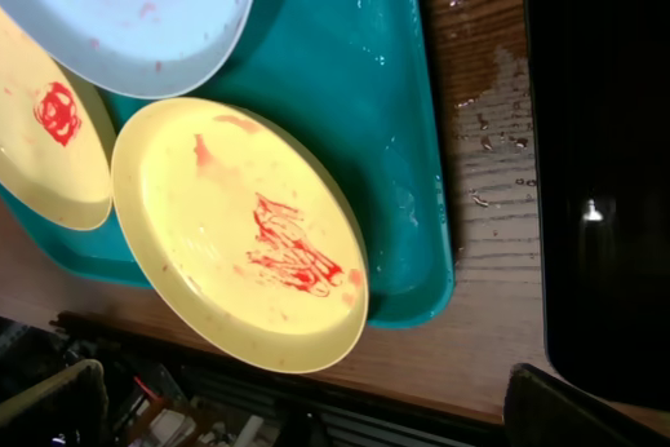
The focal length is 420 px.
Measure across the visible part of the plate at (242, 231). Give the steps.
True size ≈ 17.9 cm
Edge pixels: (140, 111), (345, 353)
Apparent size = √((345 - 140)² + (353 - 111)²) = 317 px
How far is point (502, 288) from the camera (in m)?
0.210
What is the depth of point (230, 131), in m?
0.224
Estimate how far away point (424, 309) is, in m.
0.221
